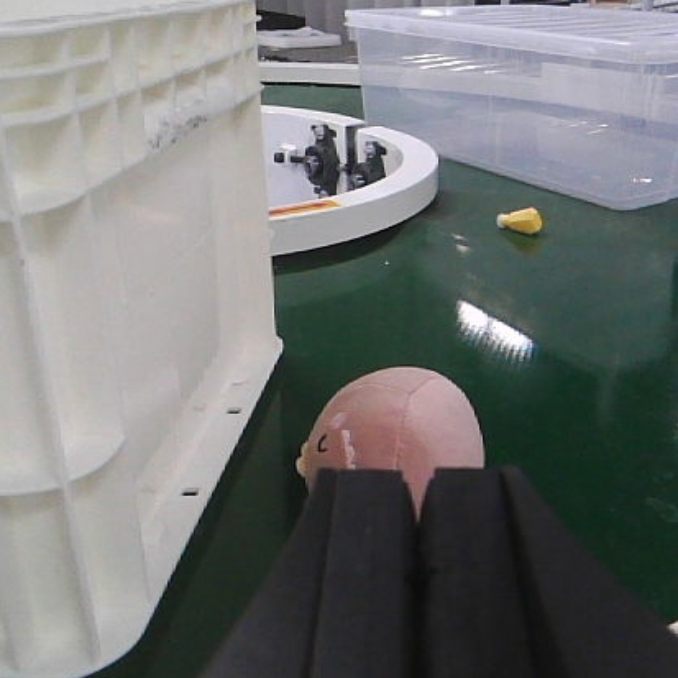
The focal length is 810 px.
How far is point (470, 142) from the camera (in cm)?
104.8
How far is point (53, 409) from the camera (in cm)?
25.6
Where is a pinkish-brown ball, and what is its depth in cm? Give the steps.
Pixel: (394, 422)
Endpoints: (320, 416), (485, 457)
Size in pixels = √((485 - 320)² + (457 - 416)²) = 170 px
Actual size ≈ 7.7 cm
Depth = focal length · actual size / size in pixels = 810 · 7.7 / 170 = 36.7 cm
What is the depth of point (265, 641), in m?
0.08
